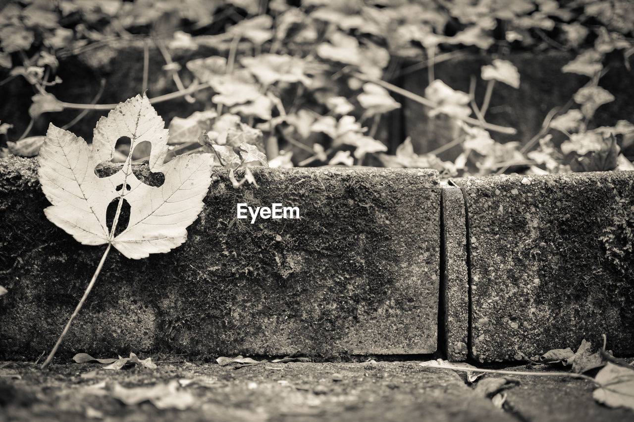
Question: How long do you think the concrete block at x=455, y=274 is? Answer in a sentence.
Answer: The true length of the concrete block at x=455, y=274, not its pixel size, is 152 mm.

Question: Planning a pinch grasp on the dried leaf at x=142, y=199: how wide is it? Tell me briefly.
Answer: The width of the dried leaf at x=142, y=199 is 137 mm.

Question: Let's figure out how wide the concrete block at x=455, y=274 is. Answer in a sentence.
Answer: The real-world width of the concrete block at x=455, y=274 is close to 20 mm.

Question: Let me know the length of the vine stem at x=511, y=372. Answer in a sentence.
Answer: Measured end to end, the vine stem at x=511, y=372 is approximately 136 mm.

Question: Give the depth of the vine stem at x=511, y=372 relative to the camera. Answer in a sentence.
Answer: The vine stem at x=511, y=372 appears at a camera distance of 422 mm.

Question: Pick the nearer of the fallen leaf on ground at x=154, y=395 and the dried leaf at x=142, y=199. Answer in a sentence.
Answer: Checking the fallen leaf on ground at x=154, y=395 against the dried leaf at x=142, y=199, the one with less depth is the fallen leaf on ground.

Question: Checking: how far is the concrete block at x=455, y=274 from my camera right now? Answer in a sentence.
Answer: The camera sees the concrete block at x=455, y=274 at a depth of 452 mm.

